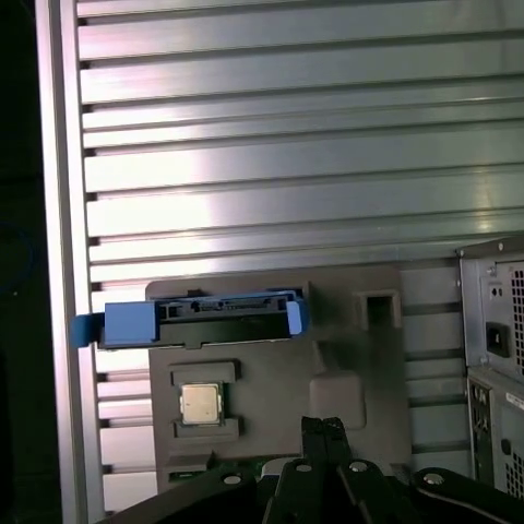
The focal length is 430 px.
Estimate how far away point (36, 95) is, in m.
1.210
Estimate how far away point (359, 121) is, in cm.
37.9
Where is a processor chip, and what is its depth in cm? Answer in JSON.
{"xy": [201, 399], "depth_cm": 35.3}
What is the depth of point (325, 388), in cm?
23.0
